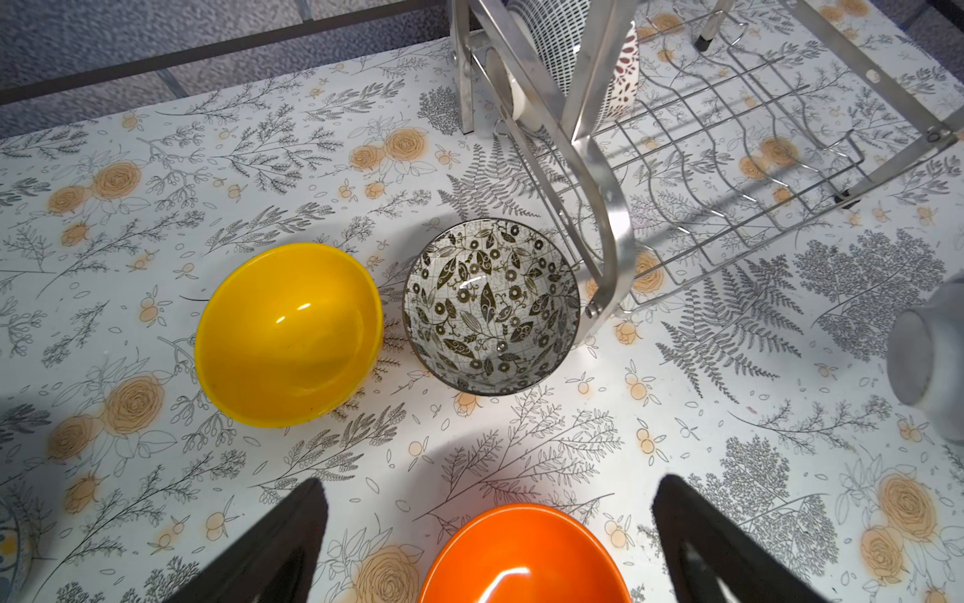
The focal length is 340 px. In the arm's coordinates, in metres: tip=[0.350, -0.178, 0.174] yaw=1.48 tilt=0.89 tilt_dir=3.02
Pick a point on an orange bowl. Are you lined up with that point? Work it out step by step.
Orange bowl: pixel (521, 558)
Going straight down, the gripper lands at: (477, 473)
Gap right in the image ≈ 0.027 m
Gap up in the image ≈ -0.046 m
Image right, in the arm's axes = (cos(yaw), sin(yaw)) = (cos(1.48), sin(1.48)) = (0.091, 0.996)
Image up, in the arm's axes = (-sin(yaw), cos(yaw)) = (-0.996, 0.091)
Move = gap right · image right + gap up · image up = 0.027 · (0.091, 0.996) + (-0.046) · (-0.996, 0.091) = (0.048, 0.023) m
Goal = tip + move = (0.350, -0.178) + (0.048, 0.023) = (0.398, -0.155) m
Length of the move = √(0.048² + 0.023²) = 0.053 m
Lined up (within 0.02 m)? 0.053 ≥ 0.02, so no
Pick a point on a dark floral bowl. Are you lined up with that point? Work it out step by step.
Dark floral bowl: pixel (493, 305)
Going straight down, the gripper lands at: (477, 473)
Gap right in the image ≈ 0.011 m
Gap up in the image ≈ 0.115 m
Image right, in the arm's axes = (cos(yaw), sin(yaw)) = (cos(1.48), sin(1.48)) = (0.091, 0.996)
Image up, in the arm's axes = (-sin(yaw), cos(yaw)) = (-0.996, 0.091)
Move = gap right · image right + gap up · image up = 0.011 · (0.091, 0.996) + 0.115 · (-0.996, 0.091) = (-0.114, 0.021) m
Goal = tip + move = (0.350, -0.178) + (-0.114, 0.021) = (0.236, -0.157) m
Length of the move = √((-0.114)² + 0.021²) = 0.116 m
Lined up (within 0.02 m)? 0.116 ≥ 0.02, so no
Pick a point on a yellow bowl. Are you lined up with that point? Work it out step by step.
Yellow bowl: pixel (289, 333)
Going straight down, the gripper lands at: (477, 473)
Gap right in the image ≈ -0.142 m
Gap up in the image ≈ 0.089 m
Image right, in the arm's axes = (cos(yaw), sin(yaw)) = (cos(1.48), sin(1.48)) = (0.091, 0.996)
Image up, in the arm's axes = (-sin(yaw), cos(yaw)) = (-0.996, 0.091)
Move = gap right · image right + gap up · image up = -0.142 · (0.091, 0.996) + 0.089 · (-0.996, 0.091) = (-0.102, -0.133) m
Goal = tip + move = (0.350, -0.178) + (-0.102, -0.133) = (0.248, -0.311) m
Length of the move = √((-0.102)² + (-0.133)²) = 0.168 m
Lined up (within 0.02 m)? 0.168 ≥ 0.02, so no
